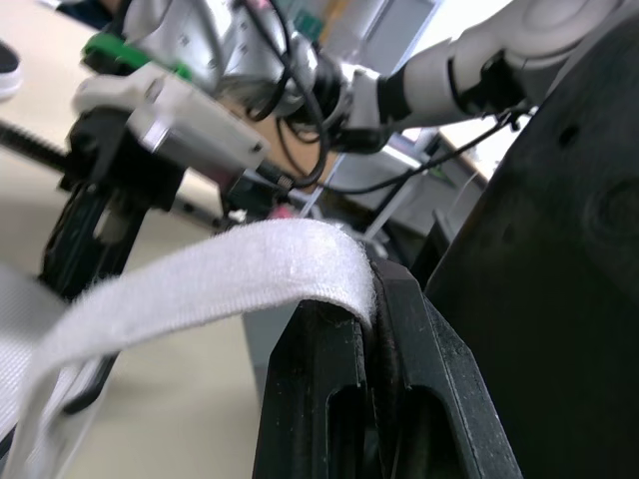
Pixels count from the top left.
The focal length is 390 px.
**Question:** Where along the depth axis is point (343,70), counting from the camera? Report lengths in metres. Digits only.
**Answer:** 0.343

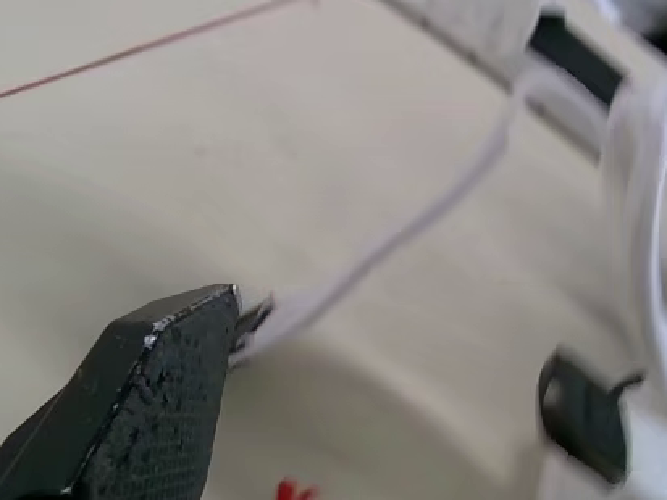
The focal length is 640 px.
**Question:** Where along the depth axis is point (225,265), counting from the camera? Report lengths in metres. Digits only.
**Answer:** 0.180

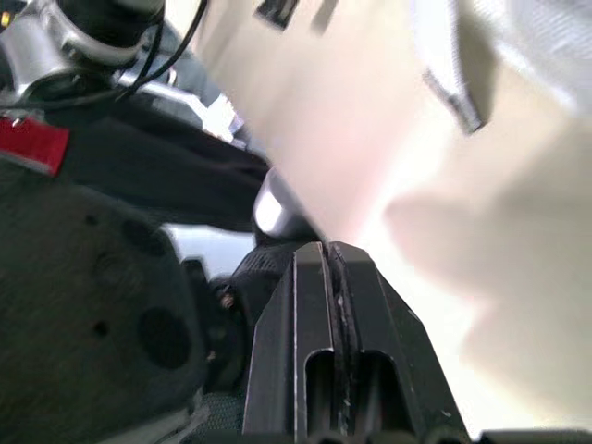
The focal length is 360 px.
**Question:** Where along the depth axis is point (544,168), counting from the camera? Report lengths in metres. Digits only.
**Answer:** 0.095

